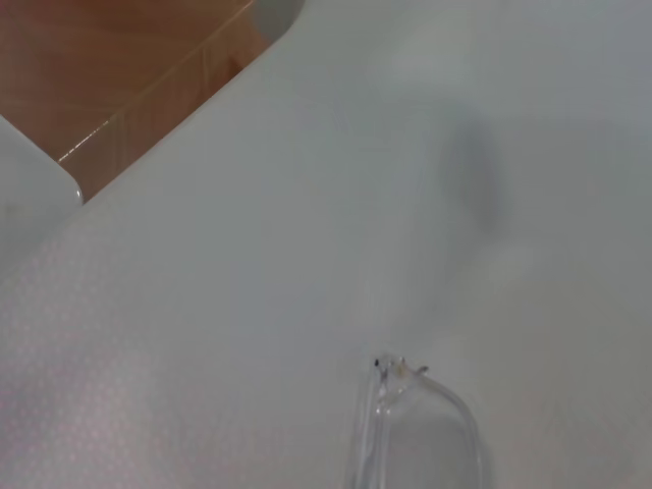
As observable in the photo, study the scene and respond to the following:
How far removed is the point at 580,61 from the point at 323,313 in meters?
0.18

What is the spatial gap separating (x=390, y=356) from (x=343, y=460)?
0.04 metres

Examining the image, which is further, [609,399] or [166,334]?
[609,399]

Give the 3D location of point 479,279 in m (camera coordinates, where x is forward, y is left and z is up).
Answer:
(0.229, -0.054, -0.012)

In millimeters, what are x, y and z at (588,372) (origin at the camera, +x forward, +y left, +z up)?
(242, -99, -49)

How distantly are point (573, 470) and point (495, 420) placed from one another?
0.127ft

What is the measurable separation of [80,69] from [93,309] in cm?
88.1

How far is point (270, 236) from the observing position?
0.20 m

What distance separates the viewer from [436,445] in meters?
0.21

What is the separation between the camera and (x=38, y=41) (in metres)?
0.93

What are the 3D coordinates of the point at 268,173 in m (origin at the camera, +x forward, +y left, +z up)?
(0.202, 0.021, 0.024)

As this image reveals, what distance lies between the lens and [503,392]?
0.730ft

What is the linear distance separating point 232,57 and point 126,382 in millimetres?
956

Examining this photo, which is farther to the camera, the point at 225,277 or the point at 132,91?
the point at 132,91

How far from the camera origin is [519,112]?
10.13 inches

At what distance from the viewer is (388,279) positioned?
0.698ft

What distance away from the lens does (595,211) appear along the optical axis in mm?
263

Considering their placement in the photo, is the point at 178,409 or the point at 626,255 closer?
the point at 178,409

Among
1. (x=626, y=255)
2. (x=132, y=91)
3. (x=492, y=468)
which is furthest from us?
(x=132, y=91)

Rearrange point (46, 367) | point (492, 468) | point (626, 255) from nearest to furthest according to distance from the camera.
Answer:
point (46, 367) < point (492, 468) < point (626, 255)

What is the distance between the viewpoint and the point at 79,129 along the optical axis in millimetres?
924

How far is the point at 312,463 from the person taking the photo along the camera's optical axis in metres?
0.19
